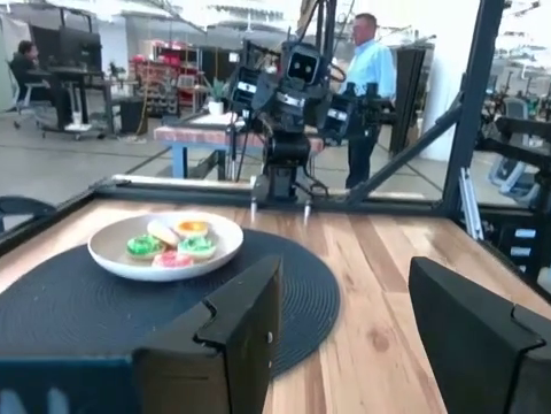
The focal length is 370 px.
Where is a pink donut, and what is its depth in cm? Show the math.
Position in the image: (169, 259)
Endpoints: (154, 259), (192, 259)
Size in the image = 192 - 154 = 38 px
Real size ≈ 4.5 cm
Distance = focal length * real size / size in the image = 370 * 4.5 / 38 = 43.8 cm
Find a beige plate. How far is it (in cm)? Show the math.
Position in the image: (107, 242)
Endpoints: (88, 246), (240, 246)
Size in the image = 240 - 88 = 152 px
Real size ≈ 19.0 cm
Distance = focal length * real size / size in the image = 370 * 19.0 / 152 = 46.2 cm
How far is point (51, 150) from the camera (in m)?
4.253
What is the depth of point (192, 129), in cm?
180.4
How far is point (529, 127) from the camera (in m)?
0.781
